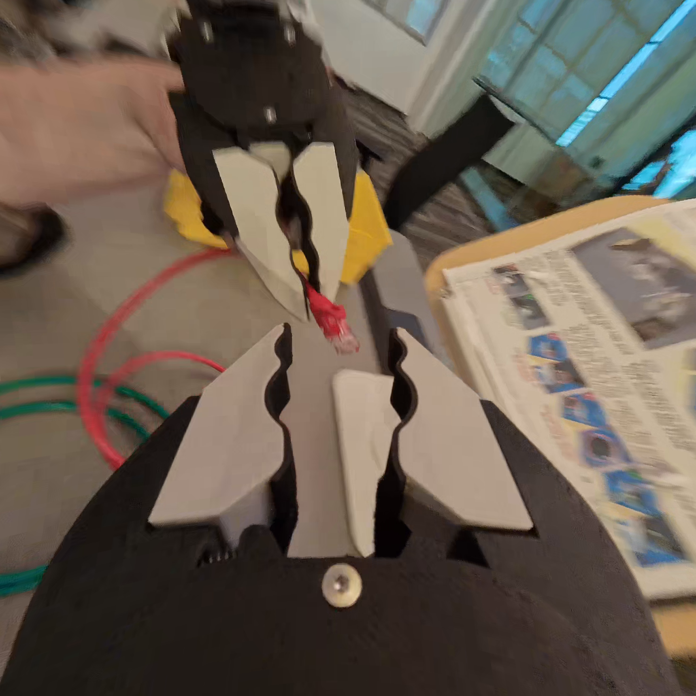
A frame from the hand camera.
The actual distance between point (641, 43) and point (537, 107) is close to 127 cm.
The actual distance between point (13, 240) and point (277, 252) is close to 27 cm.
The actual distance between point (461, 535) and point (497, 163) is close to 626 cm.
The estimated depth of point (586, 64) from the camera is 460 cm.
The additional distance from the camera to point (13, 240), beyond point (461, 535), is 22 cm.
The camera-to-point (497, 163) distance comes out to 517 cm.
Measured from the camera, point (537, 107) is 491 cm away.
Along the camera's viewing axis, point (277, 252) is 17 cm out.
